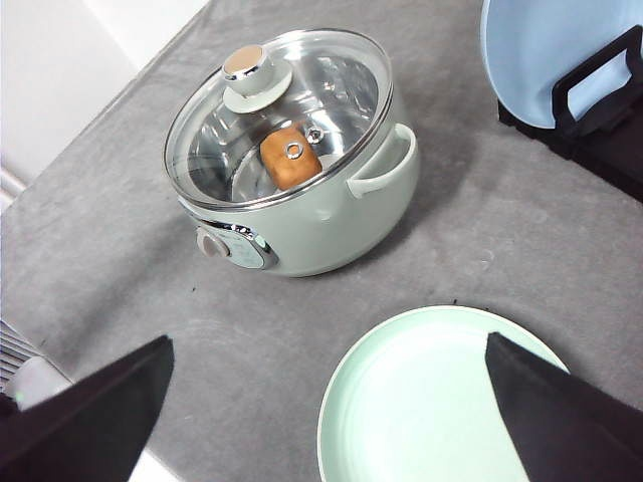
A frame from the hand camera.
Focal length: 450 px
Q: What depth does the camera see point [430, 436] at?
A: 0.353 m.
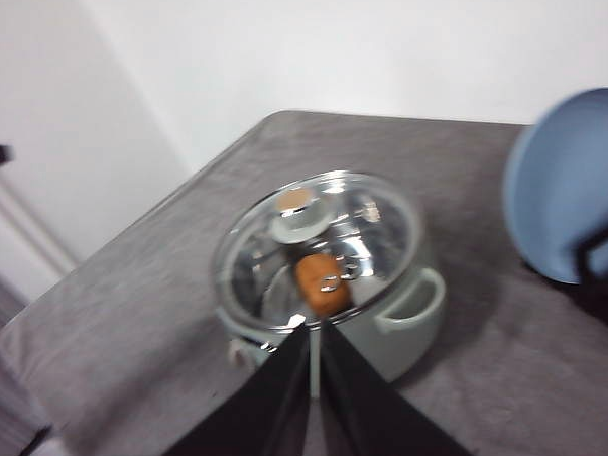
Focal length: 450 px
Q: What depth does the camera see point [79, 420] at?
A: 0.597 m.
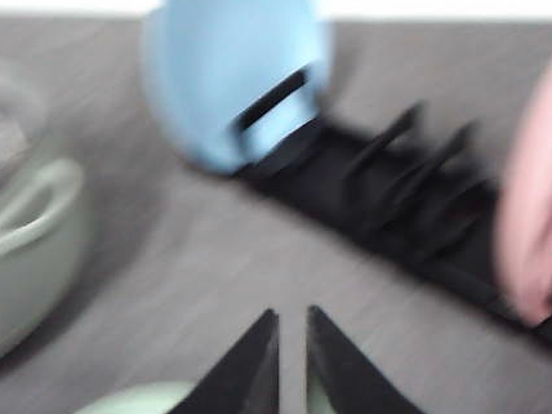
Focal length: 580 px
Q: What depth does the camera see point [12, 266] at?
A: 0.385 m.
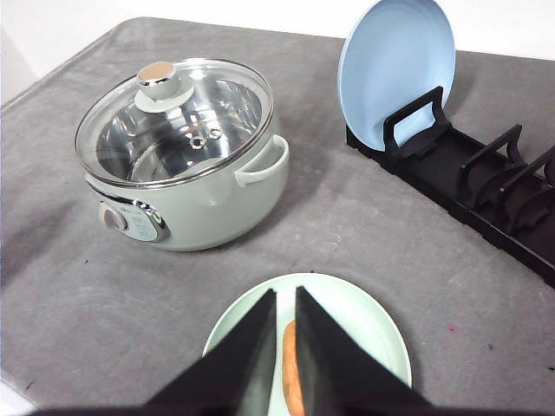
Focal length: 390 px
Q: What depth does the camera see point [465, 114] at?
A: 0.604 m.
